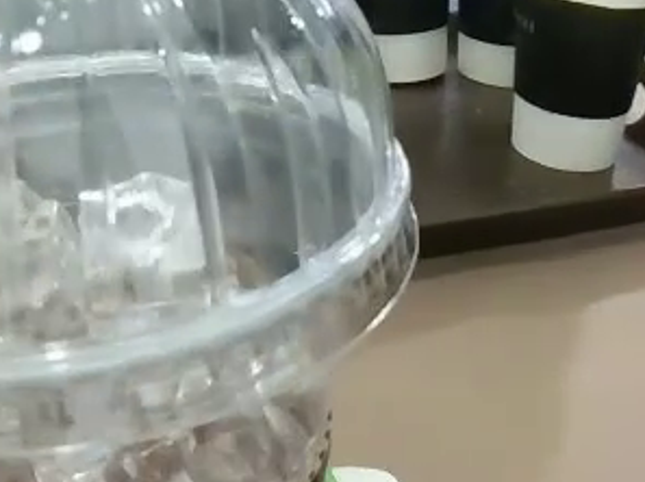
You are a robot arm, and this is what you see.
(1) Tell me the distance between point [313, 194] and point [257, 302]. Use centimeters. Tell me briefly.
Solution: Estimated: 1.5 centimeters.
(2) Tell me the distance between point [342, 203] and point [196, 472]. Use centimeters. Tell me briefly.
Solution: Estimated: 3.6 centimeters.
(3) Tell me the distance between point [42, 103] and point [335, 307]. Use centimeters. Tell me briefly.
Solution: Estimated: 4.0 centimeters.
